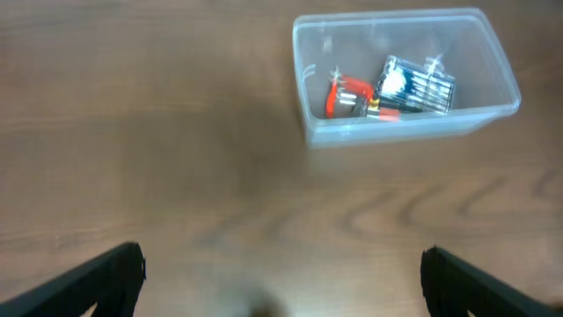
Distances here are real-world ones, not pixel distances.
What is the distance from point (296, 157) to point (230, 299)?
23.1cm

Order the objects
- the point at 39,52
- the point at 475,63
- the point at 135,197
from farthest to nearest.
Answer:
the point at 39,52, the point at 475,63, the point at 135,197

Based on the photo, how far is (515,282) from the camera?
1.358 feet

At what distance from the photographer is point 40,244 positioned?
40.8 cm

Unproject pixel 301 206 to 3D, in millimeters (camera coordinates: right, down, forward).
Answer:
(27, 73, 440)

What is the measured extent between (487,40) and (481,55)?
0.024 metres

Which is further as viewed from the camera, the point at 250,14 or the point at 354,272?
the point at 250,14

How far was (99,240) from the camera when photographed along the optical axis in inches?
16.23

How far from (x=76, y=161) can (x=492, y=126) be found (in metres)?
0.703

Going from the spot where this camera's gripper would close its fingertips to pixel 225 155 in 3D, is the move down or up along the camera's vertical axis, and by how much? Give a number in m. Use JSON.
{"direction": "up", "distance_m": 0.040}

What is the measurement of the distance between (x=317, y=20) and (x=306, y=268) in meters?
0.369

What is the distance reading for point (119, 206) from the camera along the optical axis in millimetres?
430

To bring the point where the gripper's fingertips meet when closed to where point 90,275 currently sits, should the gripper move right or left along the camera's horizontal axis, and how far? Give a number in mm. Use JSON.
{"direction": "left", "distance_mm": 47}

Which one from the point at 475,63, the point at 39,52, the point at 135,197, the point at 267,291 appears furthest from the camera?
the point at 39,52

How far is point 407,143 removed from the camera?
481 millimetres

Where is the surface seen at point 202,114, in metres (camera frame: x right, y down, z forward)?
(-0.137, -0.075, 0.486)

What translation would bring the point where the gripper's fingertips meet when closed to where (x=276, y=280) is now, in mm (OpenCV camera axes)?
(-9, 138, 308)

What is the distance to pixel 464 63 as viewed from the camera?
19.61 inches

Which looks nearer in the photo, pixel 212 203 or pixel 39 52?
pixel 212 203

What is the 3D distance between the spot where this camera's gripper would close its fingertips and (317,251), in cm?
34.3

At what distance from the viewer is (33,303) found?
0.057m

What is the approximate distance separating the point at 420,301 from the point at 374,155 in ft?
0.734

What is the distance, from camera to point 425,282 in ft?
0.306

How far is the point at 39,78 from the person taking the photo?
498 millimetres

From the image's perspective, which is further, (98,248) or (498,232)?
(498,232)

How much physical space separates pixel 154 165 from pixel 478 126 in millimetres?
532

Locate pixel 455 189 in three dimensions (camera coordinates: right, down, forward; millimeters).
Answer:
(277, 49, 458)
